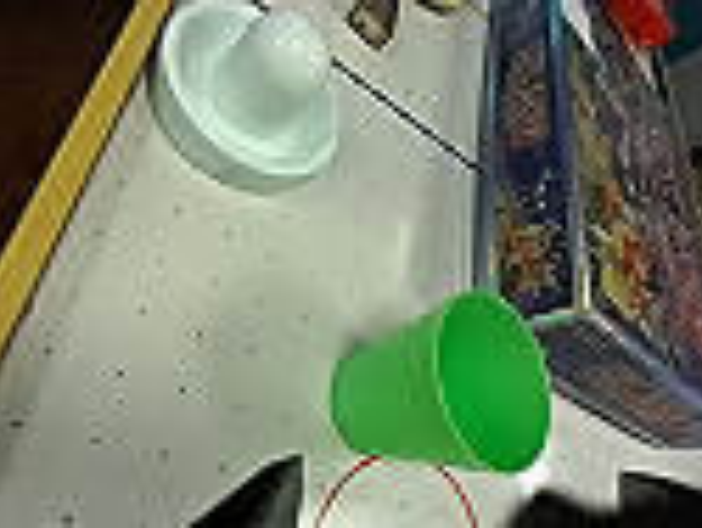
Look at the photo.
I'm checking: the white round pusher seen at column 244, row 81 further than 400mm from the camera?
A. Yes
B. No
B
Based on this photo, what's the distance between the white round pusher seen at column 244, row 81 and the long colourful game box seen at column 609, row 210?
A. 145mm
B. 265mm
B
Length of the straight line joining the spot at pixel column 30, row 339 and the spot at pixel column 541, row 70?
A. 201mm
B. 395mm
C. 774mm
D. 103mm
B
How far do you reckon the spot at pixel column 154, row 182 is from the spot at pixel column 541, row 165?
A. 256mm
B. 416mm
A
